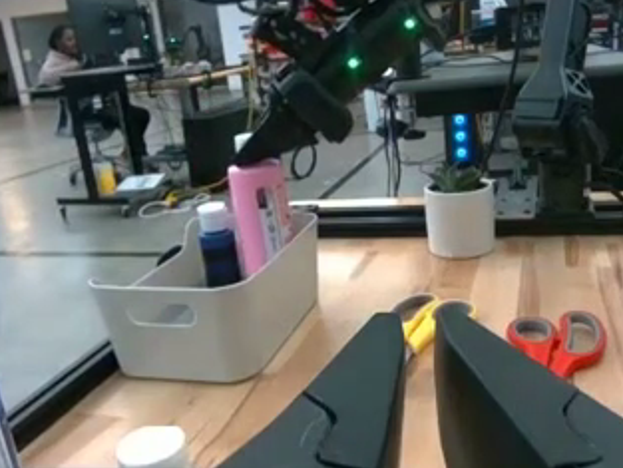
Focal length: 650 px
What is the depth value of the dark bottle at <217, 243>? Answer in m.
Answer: That's 0.600 m.
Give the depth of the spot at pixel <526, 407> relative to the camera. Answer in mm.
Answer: 70 mm or so.
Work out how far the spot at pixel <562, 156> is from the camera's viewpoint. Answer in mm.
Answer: Approximately 696 mm.
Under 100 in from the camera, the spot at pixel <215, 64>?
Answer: No.
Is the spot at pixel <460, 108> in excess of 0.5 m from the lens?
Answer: Yes.
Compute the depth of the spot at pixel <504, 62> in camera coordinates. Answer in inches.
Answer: The camera is 46.0 in from the spot at pixel <504, 62>.
